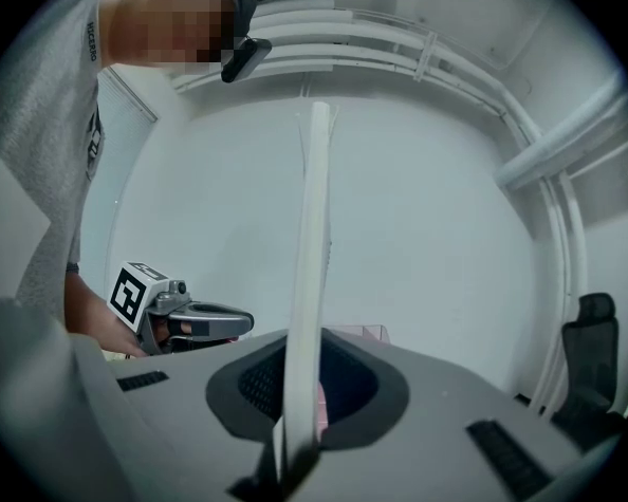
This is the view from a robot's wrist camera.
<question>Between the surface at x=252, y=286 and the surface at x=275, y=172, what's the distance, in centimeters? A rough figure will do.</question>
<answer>60 centimeters</answer>
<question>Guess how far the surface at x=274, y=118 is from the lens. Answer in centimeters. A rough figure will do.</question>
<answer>84 centimeters</answer>
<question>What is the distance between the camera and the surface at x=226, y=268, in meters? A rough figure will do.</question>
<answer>0.74 meters</answer>
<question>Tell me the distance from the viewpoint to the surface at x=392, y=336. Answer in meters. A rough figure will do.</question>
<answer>0.68 meters</answer>
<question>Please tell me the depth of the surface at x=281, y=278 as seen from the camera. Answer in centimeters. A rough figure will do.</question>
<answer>73 centimeters</answer>
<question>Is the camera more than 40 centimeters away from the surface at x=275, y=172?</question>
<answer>yes</answer>
